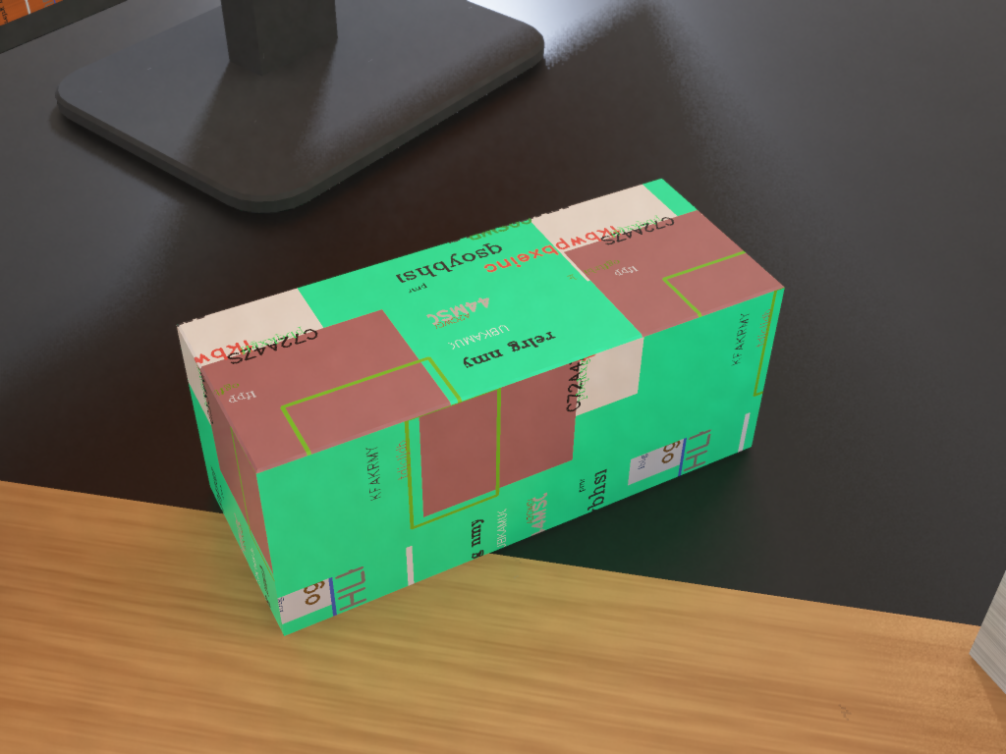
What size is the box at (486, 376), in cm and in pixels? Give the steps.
Physical span ~ 19.9 cm
Edges: (212, 488), (760, 265)
Span in pixels = sqrt((760 - 212)**2 + (488 - 265)**2) = 592 px
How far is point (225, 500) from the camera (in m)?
0.42
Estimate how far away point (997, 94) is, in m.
0.66
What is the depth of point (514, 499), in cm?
41.1
